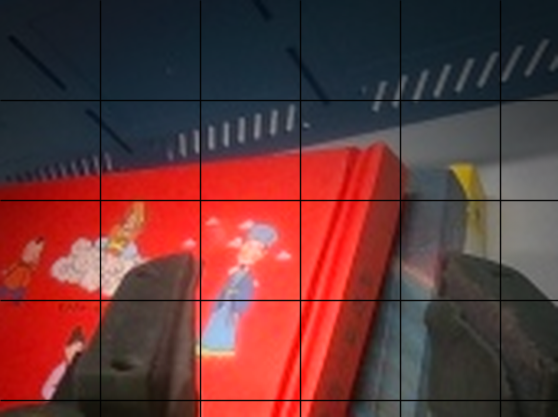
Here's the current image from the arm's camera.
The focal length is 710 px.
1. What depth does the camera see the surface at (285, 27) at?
19.8 cm
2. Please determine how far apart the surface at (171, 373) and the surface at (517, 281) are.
4.5 cm
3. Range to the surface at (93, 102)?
24.2 cm
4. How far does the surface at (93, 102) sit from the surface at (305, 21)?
8.5 cm
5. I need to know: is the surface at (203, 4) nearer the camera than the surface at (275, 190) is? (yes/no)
no
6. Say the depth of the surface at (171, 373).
7.3 cm
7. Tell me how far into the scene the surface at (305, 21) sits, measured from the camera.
19.5 cm
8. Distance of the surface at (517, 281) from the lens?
9.0 cm
